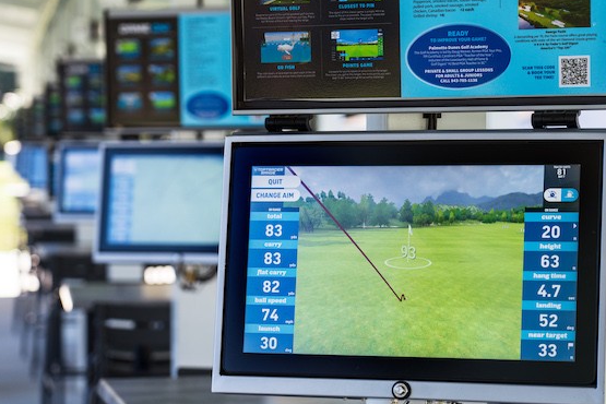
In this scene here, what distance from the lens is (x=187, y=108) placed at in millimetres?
4118

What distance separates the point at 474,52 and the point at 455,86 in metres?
0.06

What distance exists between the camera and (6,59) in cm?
2982

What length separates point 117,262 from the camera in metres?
3.86

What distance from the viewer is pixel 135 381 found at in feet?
9.05

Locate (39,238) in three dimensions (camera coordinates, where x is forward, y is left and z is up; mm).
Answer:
(8555, 1860, -259)

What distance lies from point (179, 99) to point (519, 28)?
8.16ft

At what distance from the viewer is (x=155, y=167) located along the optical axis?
3811 mm

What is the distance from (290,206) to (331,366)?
0.24 metres

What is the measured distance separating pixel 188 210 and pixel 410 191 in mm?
2116

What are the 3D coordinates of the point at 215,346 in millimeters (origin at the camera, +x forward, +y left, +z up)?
(1782, 129, -213)

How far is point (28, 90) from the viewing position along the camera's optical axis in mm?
27195

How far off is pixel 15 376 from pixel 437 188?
21.1ft

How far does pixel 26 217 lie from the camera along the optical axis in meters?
9.57

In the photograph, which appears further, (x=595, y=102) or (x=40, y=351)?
(x=40, y=351)

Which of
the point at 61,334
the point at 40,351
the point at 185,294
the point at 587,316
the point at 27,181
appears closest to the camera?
the point at 587,316

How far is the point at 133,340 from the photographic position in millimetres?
4238

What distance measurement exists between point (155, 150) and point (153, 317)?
694mm

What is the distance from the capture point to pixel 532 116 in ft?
5.91

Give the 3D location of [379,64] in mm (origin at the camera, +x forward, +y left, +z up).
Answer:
(1826, -115, 207)

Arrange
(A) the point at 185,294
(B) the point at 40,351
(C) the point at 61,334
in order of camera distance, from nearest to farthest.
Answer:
(A) the point at 185,294 → (C) the point at 61,334 → (B) the point at 40,351

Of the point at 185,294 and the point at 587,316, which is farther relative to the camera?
the point at 185,294

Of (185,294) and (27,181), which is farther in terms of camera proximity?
(27,181)
